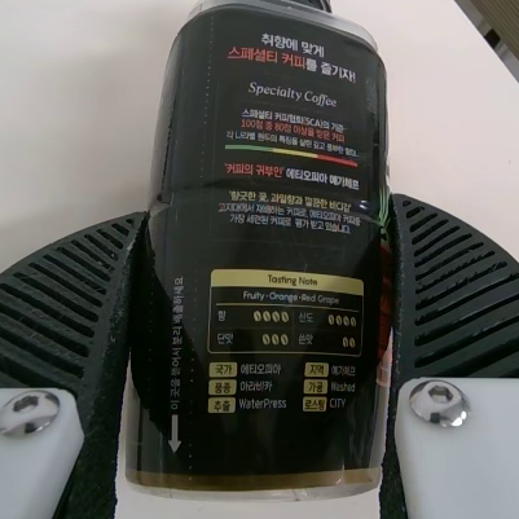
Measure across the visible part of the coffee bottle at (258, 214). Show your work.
Actual size ≈ 5.1 cm
Edges: (149, 210), (385, 219)
Size in pixels = √((385 - 149)² + (219 - 210)²) = 236 px
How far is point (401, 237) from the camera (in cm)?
10.5
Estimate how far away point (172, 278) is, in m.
0.099
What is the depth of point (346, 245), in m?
0.104
